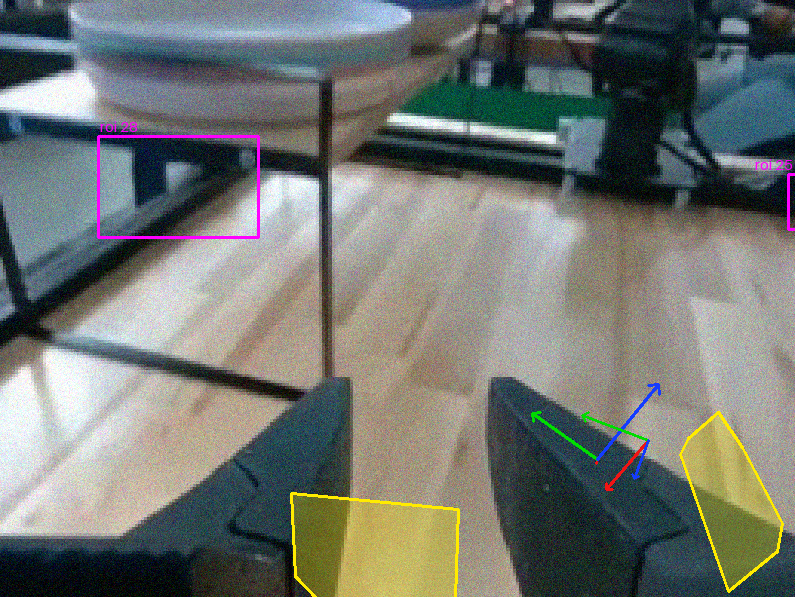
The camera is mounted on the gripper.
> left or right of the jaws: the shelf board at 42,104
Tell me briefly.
Left, I think.
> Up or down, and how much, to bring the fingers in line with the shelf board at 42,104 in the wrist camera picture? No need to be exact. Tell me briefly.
Just 29 mm up.
